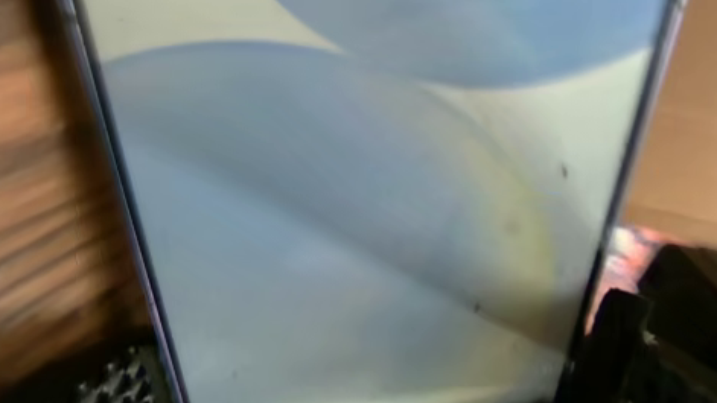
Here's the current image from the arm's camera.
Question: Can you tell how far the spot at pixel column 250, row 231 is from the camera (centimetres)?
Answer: Roughly 7.6 cm.

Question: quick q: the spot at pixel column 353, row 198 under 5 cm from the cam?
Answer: No.

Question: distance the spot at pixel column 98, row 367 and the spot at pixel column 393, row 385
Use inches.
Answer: Roughly 2.1 in.

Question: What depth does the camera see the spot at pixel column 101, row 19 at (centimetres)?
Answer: Roughly 5.8 cm.

